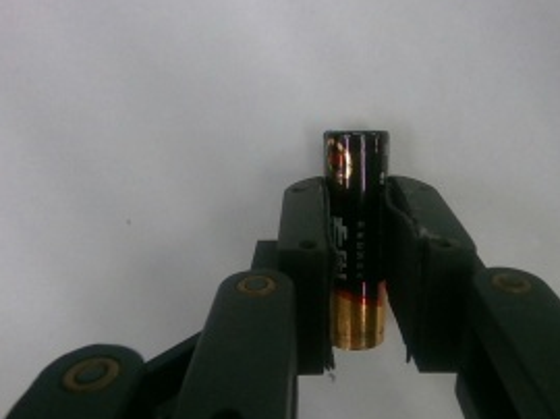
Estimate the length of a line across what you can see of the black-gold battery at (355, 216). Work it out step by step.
Actual size ≈ 4.3 cm
Edges: (355, 131), (355, 349)
Size in pixels = 349 − 131 = 218 px
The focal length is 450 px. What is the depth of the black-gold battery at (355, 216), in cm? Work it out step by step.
Depth = focal length × actual size ÷ size in pixels = 450 × 4.3 ÷ 218 = 8.9 cm
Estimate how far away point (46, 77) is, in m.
0.107
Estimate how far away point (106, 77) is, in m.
0.107
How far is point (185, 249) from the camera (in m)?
0.113
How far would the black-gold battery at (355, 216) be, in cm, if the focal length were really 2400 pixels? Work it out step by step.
Depth = focal length × actual size ÷ size in pixels = 2400 × 4.3 ÷ 218 = 47.3 cm
